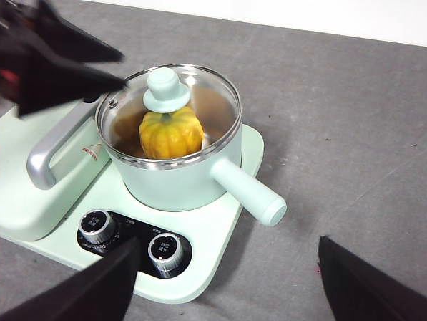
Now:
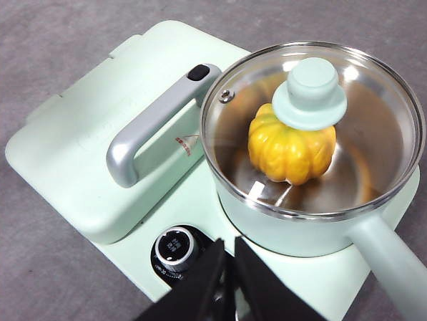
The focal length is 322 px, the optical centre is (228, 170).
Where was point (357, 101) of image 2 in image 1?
[205, 97]
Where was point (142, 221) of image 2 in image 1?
[65, 217]
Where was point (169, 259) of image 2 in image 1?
[92, 231]
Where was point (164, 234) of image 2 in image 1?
[85, 216]
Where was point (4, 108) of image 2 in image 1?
out of view
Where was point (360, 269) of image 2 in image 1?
[233, 206]
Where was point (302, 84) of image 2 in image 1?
[156, 83]
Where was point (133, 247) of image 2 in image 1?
[61, 237]
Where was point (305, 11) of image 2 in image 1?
[177, 54]
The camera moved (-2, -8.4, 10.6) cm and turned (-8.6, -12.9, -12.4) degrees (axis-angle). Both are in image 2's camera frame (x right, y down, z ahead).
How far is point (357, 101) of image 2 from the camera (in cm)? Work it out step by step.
Same point in image 1: (205, 97)
Lens distortion: small
With the camera's turn undone = (205, 97) rotated by (8.6, 12.9, 12.4) degrees = (301, 47)
Parallax in x = 301 - 357 = -56 px
Pixels from centre = 301 - 228 = 73 px
Depth = (focal length * move right - pixels from centre * move ahead) / parallax = (322 * (-2) - 73 * 10.6) / (-56) = (-644 - 773.8) / (-56) = -1417.8 / (-56) = 25.3 cm
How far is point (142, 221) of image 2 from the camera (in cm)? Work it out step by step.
Same point in image 1: (65, 217)
Lens distortion: small
With the camera's turn undone = (65, 217) rotated by (8.6, 12.9, 12.4) degrees = (147, 141)
Parallax in y = 141 - 221 = -80 px
Pixels from centre = 141 - 170 = -29 px
Depth = (focal length * move down - pixels from centre * move ahead) / parallax = (322 * (-8.4) - (-29) * 10.6) / (-80) = (-2704.8 - (-307.4)) / (-80) = -2397.4 / (-80) = 30.0 cm
